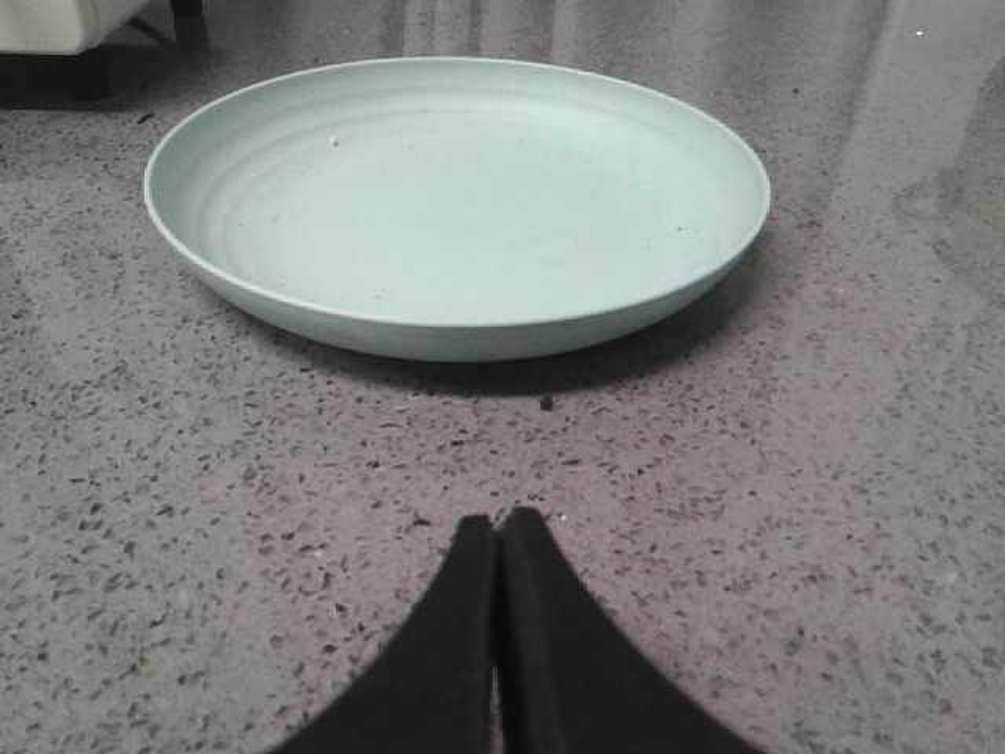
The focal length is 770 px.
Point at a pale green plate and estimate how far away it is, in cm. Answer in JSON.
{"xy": [410, 208], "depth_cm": 27.9}
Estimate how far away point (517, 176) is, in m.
0.302
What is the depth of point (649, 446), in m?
0.193
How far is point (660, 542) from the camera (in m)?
0.169
